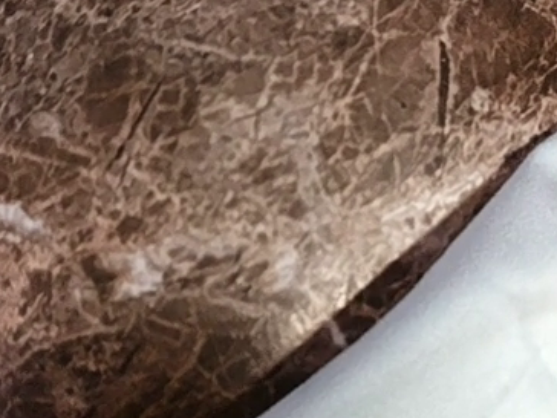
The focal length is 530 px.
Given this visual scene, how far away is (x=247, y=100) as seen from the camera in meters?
0.089

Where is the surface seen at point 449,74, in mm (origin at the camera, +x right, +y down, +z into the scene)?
(34, -26, 98)

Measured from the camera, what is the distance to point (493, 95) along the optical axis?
101 mm

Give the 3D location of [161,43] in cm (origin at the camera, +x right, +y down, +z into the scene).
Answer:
(-2.0, -2.8, 8.5)

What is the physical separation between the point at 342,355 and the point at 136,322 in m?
0.038

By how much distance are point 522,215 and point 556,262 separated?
0.042ft

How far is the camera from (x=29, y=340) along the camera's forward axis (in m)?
0.084

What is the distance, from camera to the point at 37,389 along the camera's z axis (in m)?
0.085

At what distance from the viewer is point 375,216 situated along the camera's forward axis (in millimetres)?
97

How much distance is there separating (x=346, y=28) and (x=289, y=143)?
0.024m

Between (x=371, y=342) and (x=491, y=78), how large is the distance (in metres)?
0.058

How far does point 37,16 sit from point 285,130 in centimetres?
4.8

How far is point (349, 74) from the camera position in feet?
0.306

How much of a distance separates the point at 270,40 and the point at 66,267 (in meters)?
0.053

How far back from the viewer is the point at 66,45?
3.20 inches

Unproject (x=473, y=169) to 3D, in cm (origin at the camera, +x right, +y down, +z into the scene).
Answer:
(3.9, -0.8, 10.1)

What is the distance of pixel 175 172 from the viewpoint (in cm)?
8.8

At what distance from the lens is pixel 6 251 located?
0.082m
